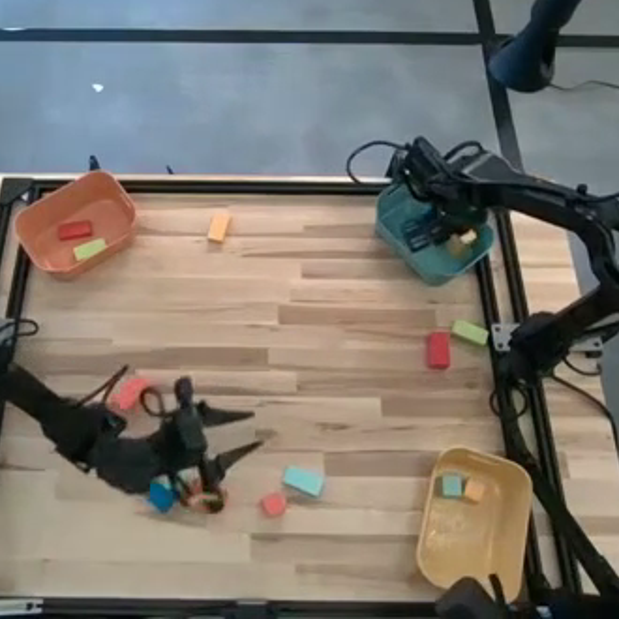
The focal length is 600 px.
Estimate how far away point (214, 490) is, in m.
0.76
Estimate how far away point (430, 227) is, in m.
1.01
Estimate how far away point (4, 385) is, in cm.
69.0
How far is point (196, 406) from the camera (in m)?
0.83
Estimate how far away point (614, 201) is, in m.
0.70
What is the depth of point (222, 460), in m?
0.78
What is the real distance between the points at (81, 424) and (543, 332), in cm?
67.2
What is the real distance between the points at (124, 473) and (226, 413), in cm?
18.1
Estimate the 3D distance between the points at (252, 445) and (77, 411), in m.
0.24
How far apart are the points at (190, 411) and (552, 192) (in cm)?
55.0
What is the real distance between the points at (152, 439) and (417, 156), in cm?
56.7
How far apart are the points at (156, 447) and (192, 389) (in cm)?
9.0
